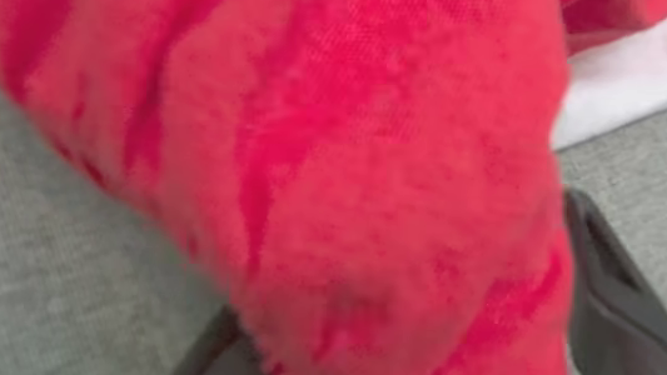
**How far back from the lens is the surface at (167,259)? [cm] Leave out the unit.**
8.5

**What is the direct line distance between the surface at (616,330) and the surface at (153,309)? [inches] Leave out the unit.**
2.3

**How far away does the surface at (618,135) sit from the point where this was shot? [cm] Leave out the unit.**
12.3

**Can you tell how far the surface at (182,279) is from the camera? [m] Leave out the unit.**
0.085

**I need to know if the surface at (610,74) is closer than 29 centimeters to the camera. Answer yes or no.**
yes

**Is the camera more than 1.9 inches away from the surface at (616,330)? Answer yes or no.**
yes

